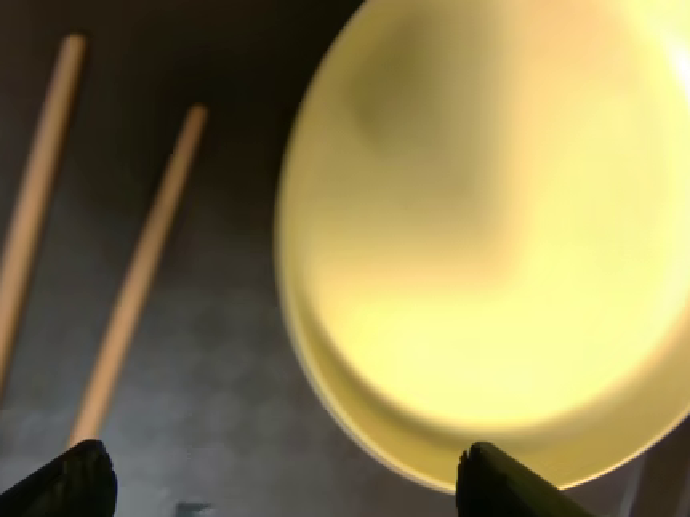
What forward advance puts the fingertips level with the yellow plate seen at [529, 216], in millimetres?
104 millimetres
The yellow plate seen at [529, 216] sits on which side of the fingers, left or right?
right
